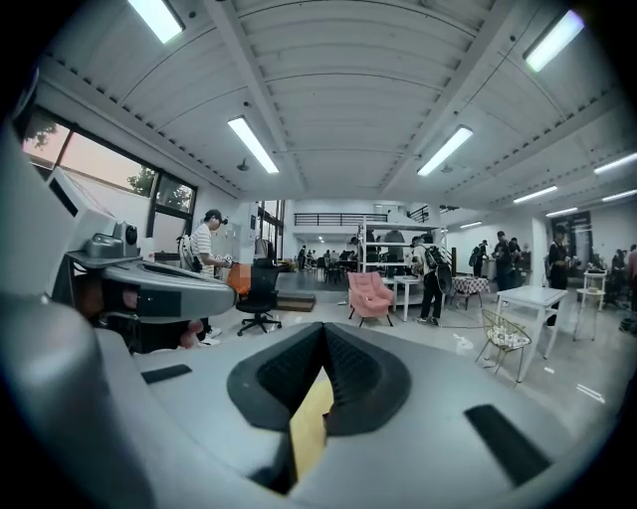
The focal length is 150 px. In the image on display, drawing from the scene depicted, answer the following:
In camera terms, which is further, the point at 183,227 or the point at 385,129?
the point at 183,227

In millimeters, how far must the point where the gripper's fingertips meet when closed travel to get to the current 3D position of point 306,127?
2391

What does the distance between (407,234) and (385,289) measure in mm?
3720

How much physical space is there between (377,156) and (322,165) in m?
1.05

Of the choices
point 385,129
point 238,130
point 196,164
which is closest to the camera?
point 238,130

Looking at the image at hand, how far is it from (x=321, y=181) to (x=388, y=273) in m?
2.83

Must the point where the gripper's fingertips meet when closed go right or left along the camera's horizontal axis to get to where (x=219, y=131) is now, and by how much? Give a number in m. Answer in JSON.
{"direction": "left", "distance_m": 1.513}

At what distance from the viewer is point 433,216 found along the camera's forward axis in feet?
10.86

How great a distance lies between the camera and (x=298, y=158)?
2503 millimetres

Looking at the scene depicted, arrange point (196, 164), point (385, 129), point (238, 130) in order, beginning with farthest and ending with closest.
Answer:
point (196, 164) > point (385, 129) > point (238, 130)

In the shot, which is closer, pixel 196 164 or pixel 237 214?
pixel 196 164

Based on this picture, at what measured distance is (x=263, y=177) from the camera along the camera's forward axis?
319.3 centimetres

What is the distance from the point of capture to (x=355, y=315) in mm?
2690

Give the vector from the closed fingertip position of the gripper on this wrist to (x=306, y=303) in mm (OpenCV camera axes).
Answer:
(-333, 1106, 3022)

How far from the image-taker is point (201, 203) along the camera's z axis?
267.6 cm

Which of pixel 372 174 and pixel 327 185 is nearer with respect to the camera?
pixel 372 174

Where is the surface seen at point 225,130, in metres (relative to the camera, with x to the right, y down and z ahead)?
(-1.419, -1.762, 1.636)

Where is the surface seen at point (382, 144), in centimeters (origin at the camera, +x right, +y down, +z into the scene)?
(95.7, -166.4, 198.7)

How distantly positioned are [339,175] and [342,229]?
229.1 centimetres

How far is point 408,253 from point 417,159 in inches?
164.60

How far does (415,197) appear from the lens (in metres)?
3.45

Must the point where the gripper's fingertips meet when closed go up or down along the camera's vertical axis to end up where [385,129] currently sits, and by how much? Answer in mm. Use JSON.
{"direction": "up", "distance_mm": 1727}

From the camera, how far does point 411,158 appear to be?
1.94 m

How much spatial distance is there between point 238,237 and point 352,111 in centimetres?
335.3

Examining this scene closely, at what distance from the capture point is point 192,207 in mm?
2594

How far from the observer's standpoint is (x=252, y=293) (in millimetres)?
2228

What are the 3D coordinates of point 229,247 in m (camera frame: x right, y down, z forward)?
(-2.037, -0.068, 3.011)
